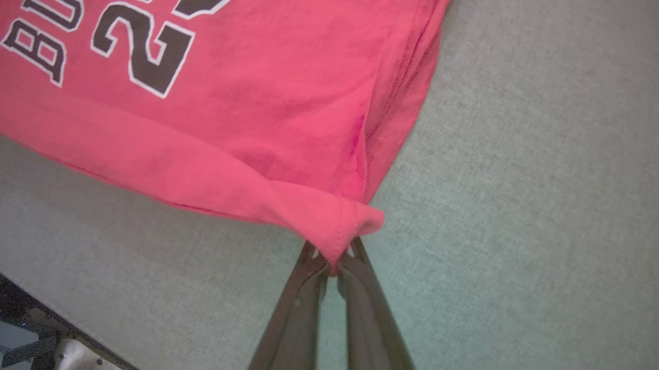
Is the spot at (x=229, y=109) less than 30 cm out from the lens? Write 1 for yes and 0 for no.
1

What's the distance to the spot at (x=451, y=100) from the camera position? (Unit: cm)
Approximately 16.5 cm

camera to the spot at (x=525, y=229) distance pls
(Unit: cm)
Approximately 15.6 cm

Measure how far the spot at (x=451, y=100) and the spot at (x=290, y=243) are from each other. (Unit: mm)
Approximately 139 mm

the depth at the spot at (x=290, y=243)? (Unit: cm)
Approximately 15.7 cm

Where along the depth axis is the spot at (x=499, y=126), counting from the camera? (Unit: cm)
Approximately 16.3 cm

